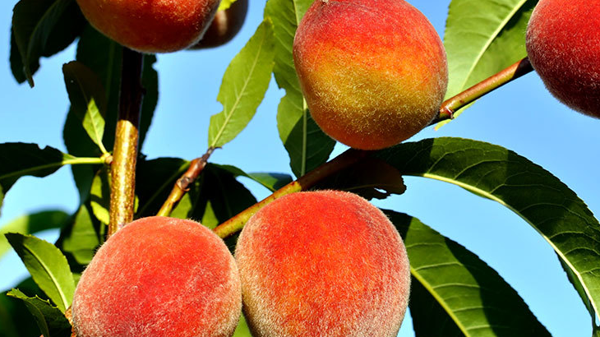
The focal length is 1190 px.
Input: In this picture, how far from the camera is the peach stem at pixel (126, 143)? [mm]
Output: approximately 484 millimeters
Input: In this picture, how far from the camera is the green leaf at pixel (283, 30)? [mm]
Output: approximately 501 millimeters
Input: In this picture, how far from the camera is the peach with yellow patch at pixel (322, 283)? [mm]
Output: approximately 406 millimeters
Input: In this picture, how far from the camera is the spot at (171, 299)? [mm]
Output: approximately 402 millimeters
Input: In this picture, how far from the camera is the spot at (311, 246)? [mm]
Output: approximately 411 millimeters
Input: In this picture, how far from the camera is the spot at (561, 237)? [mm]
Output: approximately 463 millimeters
